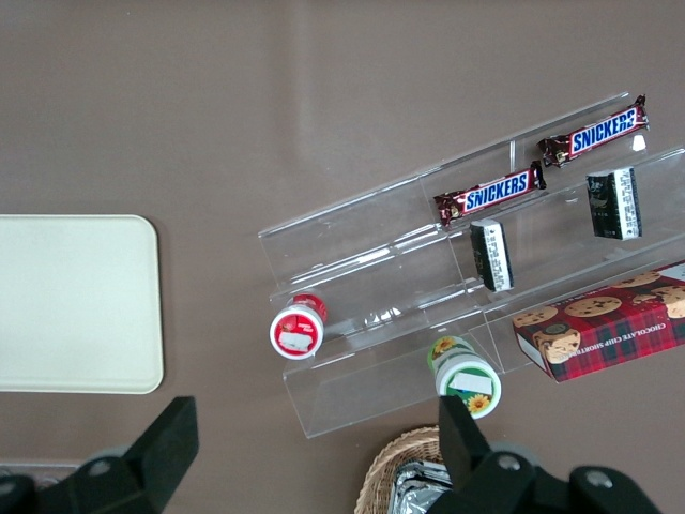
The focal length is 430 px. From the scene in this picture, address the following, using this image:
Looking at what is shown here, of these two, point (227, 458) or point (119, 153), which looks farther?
point (227, 458)

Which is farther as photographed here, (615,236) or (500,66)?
(500,66)

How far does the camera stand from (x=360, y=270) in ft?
1.893

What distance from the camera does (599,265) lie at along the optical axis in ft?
1.810

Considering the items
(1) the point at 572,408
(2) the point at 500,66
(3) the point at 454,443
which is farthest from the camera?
(1) the point at 572,408

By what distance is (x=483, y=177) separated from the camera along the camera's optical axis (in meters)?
0.559

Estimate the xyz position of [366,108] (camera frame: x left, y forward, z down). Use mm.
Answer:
(-23, 556, -190)

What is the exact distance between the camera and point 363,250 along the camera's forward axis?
57.5 cm

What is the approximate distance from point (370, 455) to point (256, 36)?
23.43 inches

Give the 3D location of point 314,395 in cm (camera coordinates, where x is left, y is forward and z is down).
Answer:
(4.3, 52.6, 17.6)

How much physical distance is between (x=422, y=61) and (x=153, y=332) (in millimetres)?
518

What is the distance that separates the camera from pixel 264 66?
556mm

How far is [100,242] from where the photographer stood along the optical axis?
593 mm

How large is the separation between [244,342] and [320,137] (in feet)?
0.993

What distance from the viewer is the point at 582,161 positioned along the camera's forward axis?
1.781ft

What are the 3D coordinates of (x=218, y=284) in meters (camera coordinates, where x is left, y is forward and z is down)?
(0.182, 0.592, 0.043)

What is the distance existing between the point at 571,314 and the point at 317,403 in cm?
29.6

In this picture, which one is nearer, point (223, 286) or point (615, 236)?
point (615, 236)

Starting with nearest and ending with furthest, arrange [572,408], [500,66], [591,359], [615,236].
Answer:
[591,359], [615,236], [500,66], [572,408]

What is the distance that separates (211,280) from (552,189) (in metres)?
0.471

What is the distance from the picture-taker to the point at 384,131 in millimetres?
558

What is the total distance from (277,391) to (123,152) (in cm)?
39.2

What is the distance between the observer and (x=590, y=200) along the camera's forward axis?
0.461 metres
